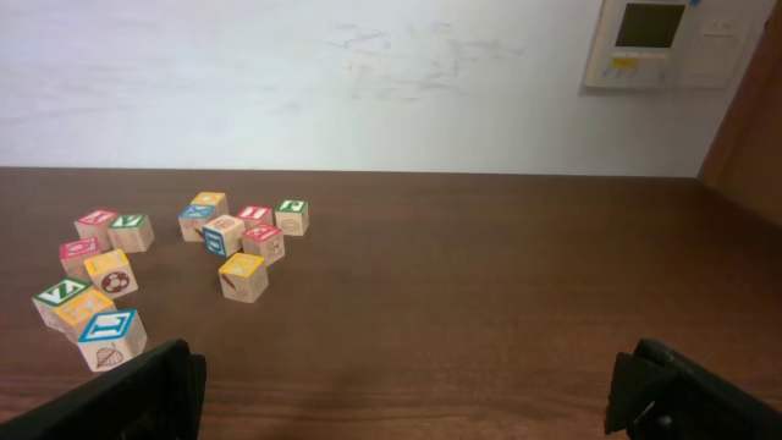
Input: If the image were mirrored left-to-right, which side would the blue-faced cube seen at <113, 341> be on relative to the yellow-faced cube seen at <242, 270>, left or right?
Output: right
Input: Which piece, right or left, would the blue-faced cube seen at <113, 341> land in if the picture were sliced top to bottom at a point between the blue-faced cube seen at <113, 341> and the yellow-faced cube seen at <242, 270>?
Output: left
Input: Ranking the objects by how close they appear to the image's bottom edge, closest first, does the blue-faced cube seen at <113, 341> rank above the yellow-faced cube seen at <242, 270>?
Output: yes
